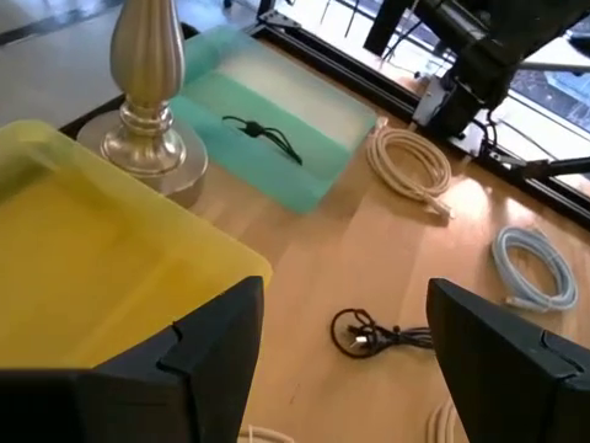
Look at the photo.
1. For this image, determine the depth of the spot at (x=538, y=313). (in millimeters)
498 mm
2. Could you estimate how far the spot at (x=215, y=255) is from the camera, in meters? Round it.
0.36 m
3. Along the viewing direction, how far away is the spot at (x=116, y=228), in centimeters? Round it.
38 cm
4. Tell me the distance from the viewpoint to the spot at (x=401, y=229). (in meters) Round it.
0.51 m
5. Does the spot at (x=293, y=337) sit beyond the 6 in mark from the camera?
yep
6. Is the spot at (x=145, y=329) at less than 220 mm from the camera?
nope
